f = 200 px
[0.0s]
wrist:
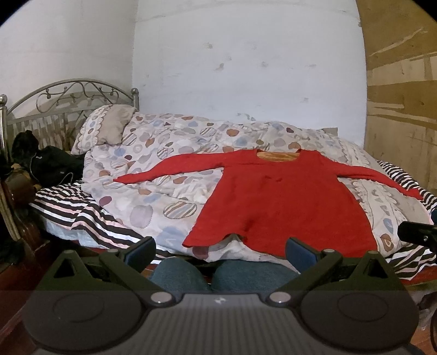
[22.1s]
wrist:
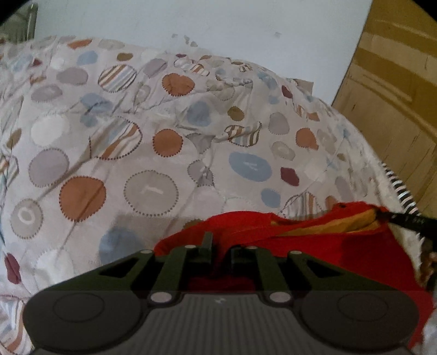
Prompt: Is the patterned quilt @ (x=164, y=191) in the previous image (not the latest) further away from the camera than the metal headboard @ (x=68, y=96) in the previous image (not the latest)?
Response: No

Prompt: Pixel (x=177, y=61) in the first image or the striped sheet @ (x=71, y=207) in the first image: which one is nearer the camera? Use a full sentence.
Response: Of pixel (x=177, y=61) in the first image and the striped sheet @ (x=71, y=207) in the first image, the lower depth value goes to the striped sheet @ (x=71, y=207) in the first image.

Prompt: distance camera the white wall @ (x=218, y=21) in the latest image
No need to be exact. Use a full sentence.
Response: The camera is separated from the white wall @ (x=218, y=21) in the latest image by 3 ft.

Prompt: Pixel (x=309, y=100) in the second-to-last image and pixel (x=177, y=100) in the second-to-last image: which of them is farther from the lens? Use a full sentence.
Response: Between pixel (x=309, y=100) in the second-to-last image and pixel (x=177, y=100) in the second-to-last image, the greater distance from the camera belongs to pixel (x=177, y=100) in the second-to-last image.

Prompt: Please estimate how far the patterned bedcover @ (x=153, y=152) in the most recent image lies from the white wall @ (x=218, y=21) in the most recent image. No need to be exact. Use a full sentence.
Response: The distance separating the patterned bedcover @ (x=153, y=152) in the most recent image and the white wall @ (x=218, y=21) in the most recent image is roughly 4 ft.

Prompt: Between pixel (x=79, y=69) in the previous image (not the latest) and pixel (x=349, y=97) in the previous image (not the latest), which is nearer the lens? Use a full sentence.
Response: Weighing pixel (x=349, y=97) in the previous image (not the latest) against pixel (x=79, y=69) in the previous image (not the latest) for camera distance, the nearer is pixel (x=79, y=69) in the previous image (not the latest).

